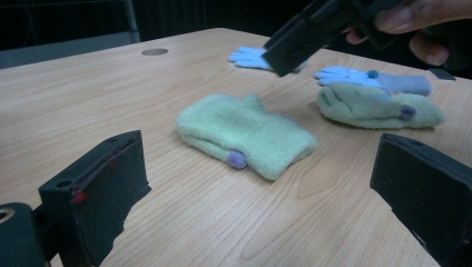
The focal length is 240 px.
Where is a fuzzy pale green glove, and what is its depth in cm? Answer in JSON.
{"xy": [248, 136], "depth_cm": 19.8}
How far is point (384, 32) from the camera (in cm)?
16.0
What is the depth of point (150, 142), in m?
0.219
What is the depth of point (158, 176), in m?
0.184
